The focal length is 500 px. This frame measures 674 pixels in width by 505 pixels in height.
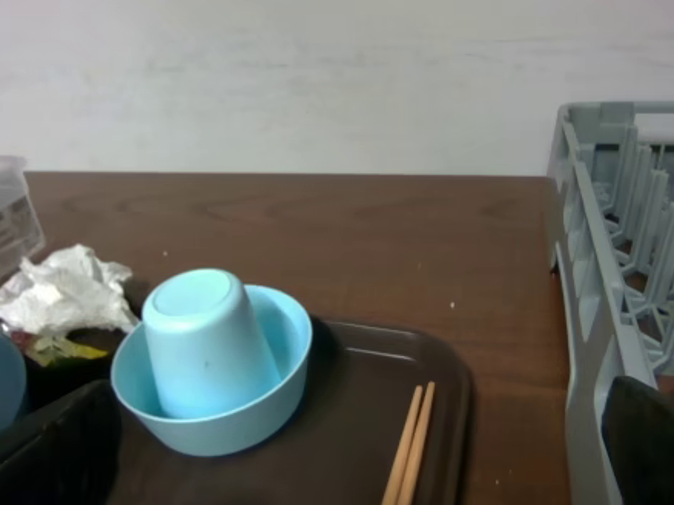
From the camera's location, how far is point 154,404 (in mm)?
299

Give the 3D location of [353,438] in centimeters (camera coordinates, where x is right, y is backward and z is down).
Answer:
(1.0, -29.4, 10.9)

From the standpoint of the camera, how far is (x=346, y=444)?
11.47 inches

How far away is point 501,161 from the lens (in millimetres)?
587

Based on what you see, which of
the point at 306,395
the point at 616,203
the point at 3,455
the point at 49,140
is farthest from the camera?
the point at 49,140

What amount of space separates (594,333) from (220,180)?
0.523 meters

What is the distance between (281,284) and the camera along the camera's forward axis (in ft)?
1.454

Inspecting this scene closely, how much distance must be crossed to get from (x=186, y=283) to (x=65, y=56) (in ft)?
1.716

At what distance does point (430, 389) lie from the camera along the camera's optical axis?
1.037 feet

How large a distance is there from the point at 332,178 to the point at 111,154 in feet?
1.079

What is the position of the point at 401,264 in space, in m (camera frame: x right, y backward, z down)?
(0.059, -0.453, 0.011)

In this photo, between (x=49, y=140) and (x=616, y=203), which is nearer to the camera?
(x=616, y=203)

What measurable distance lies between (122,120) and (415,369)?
551mm

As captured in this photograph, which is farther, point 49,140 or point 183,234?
point 49,140

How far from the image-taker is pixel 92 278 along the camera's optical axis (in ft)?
1.337

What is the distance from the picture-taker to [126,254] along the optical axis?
1.691 feet

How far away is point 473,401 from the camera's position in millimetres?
312

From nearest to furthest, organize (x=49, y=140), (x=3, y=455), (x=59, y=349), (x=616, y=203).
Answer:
(x=3, y=455) → (x=59, y=349) → (x=616, y=203) → (x=49, y=140)

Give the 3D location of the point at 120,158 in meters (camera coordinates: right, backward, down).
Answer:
(-0.309, -0.715, -0.134)

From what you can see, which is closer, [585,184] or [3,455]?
[3,455]

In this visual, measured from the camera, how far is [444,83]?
555 millimetres

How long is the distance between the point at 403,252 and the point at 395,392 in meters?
0.177

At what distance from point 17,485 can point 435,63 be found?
55.5 centimetres
